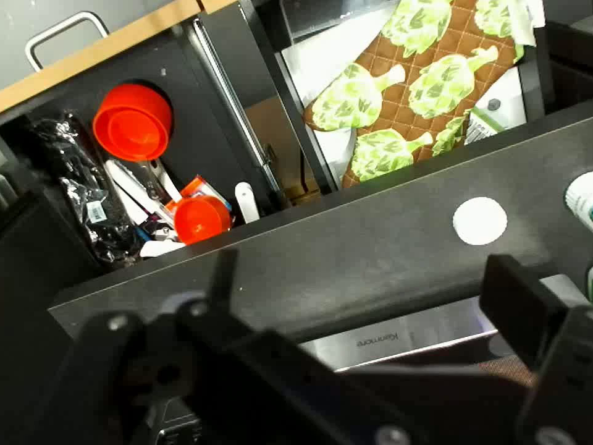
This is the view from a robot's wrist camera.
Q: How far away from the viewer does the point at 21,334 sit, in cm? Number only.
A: 54.2
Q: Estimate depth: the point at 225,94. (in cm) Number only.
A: 55.6
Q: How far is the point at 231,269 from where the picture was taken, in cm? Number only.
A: 13.7
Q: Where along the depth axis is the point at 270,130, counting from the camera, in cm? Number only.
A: 59.8
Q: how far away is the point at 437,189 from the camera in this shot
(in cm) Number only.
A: 48.9
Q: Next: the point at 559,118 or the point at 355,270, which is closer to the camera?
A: point at 559,118
